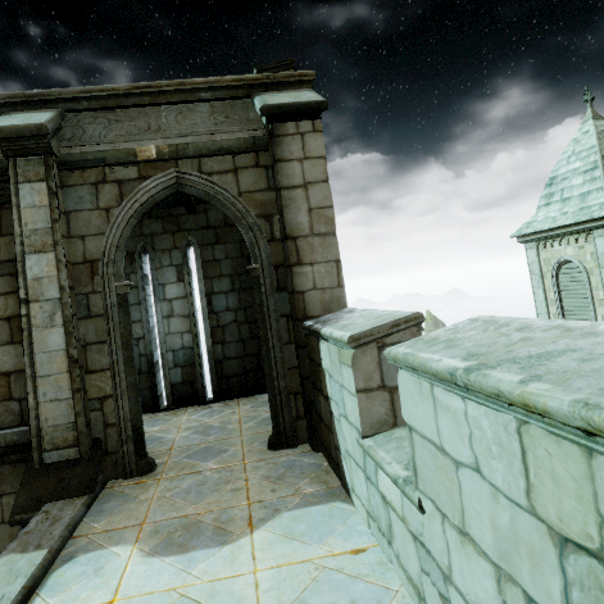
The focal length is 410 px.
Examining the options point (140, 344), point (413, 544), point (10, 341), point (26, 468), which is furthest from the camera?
point (140, 344)

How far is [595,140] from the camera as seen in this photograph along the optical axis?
19252mm

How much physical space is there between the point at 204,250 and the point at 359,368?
6130mm

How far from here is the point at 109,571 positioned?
3.49 meters

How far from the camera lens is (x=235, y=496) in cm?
453

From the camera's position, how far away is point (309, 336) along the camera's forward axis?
507 centimetres

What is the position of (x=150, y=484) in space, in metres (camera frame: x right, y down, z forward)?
(-1.87, 2.21, 5.10)

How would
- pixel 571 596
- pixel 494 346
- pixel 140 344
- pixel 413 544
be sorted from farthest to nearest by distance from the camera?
pixel 140 344
pixel 413 544
pixel 494 346
pixel 571 596

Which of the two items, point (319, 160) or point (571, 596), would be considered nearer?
point (571, 596)

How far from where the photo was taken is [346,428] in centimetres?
394

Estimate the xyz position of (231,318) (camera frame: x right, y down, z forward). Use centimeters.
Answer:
(-155, 33, 883)

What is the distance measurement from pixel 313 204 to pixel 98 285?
307 centimetres

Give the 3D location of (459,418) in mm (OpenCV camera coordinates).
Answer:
(678, 499, 1887)

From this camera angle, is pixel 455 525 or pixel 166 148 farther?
pixel 166 148

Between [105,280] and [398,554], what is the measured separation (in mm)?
4427

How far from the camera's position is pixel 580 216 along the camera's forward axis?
61.3 feet

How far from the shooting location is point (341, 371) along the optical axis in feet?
12.4

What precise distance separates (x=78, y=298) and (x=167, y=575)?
3460 mm

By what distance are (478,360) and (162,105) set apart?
556cm

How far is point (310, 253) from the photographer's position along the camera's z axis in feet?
17.8

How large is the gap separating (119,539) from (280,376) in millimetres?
2561

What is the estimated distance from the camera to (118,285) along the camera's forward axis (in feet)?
17.4

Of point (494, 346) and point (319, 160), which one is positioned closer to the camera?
point (494, 346)
